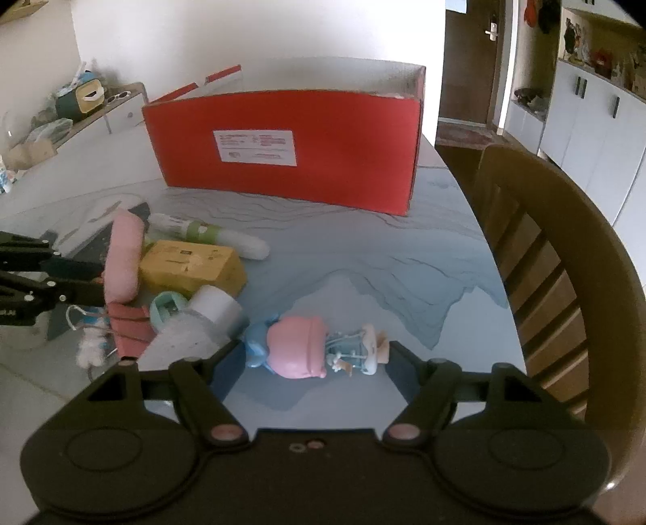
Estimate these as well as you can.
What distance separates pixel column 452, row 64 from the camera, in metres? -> 1.914 metres.
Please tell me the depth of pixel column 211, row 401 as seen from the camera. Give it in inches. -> 2.9 inches.
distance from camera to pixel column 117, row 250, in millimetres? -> 169 millimetres.
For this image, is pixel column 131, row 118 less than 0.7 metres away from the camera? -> No.
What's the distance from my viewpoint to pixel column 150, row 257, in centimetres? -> 18.7 centimetres.
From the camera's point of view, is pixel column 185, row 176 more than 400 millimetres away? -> No.
